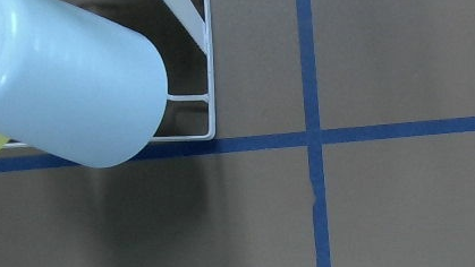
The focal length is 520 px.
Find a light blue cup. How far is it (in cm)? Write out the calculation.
Location: (53, 74)
Endpoints: (18, 140), (71, 4)
Apparent span = sqrt((71 - 18)**2 + (140 - 4)**2) = 146 px
Physical span ~ 6.3 cm
Depth = focal length * physical span / apparent span = 520 * 6.3 / 146 = 22.4 cm
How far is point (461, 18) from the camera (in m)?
0.352
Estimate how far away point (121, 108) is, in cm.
24.1
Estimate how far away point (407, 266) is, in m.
0.356
